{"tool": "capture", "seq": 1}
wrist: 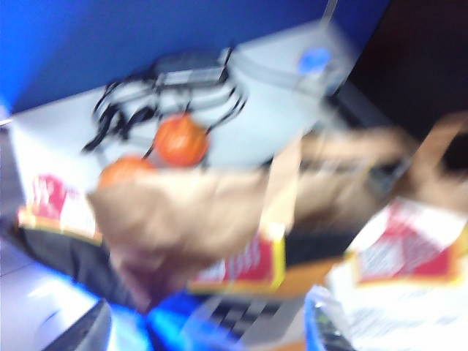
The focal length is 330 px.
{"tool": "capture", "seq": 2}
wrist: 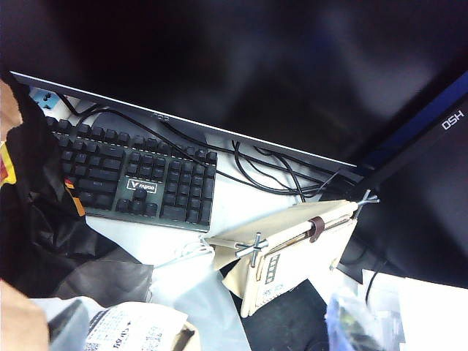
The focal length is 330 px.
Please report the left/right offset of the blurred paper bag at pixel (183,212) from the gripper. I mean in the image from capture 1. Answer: I'd say 1.3 inches left.
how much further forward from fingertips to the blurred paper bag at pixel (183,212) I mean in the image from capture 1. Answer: 5.0 inches from the fingertips.
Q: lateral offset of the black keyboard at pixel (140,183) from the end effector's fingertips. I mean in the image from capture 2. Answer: 5.8 inches left, approximately.
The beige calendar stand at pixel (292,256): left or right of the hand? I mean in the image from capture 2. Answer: It's right for the beige calendar stand at pixel (292,256).
